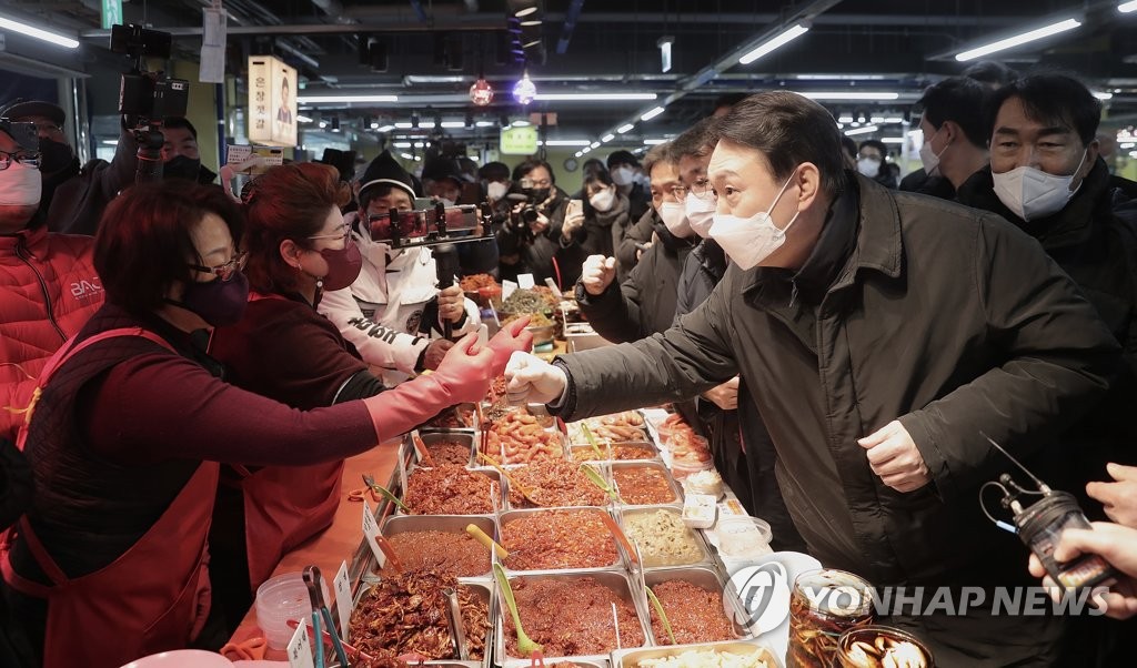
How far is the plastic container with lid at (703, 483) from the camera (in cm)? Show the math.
Edges: (681, 481), (724, 488)
Physical size: about 17.0 cm
Size in pixels = sqrt((724 - 681)^2 + (488 - 481)^2) = 44 px
Focal length: about 710 px
Depth = focal length * physical size / size in pixels = 710 * 17.0 / 44 = 274.3 cm
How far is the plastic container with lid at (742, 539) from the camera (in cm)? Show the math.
Edges: (713, 536), (771, 536)
Physical size: about 19.3 cm
Size in pixels = 771 - 713 = 58 px
Depth = focal length * physical size / size in pixels = 710 * 19.3 / 58 = 236.3 cm
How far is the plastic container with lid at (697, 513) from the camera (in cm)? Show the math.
Edges: (681, 511), (717, 511)
Physical size: about 12.6 cm
Size in pixels = 717 - 681 = 36 px
Depth = focal length * physical size / size in pixels = 710 * 12.6 / 36 = 248.5 cm
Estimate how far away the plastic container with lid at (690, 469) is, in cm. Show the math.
Edges: (671, 470), (714, 470)
Physical size: about 18.4 cm
Size in pixels = 714 - 671 = 43 px
Depth = focal length * physical size / size in pixels = 710 * 18.4 / 43 = 303.8 cm
